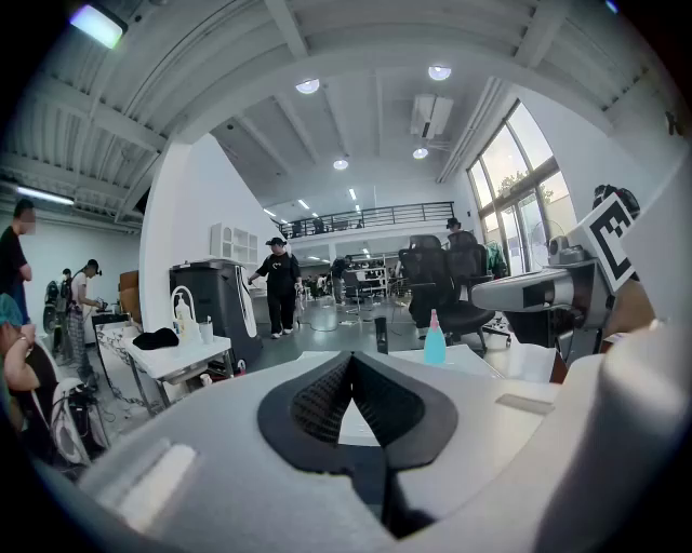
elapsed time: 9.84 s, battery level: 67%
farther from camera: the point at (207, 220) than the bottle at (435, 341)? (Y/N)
Y

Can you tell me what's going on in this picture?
A wide-angle view past a robot gripper shows a bright, high-ceilinged workshop with several people, tables, office chairs and tall windows.

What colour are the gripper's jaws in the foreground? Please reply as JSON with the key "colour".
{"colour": "black"}

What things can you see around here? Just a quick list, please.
Gripper, people, office chairs, tables, bottle, large bin, windows, ceiling lights, railing

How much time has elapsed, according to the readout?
The elapsed time is 9.84 s.

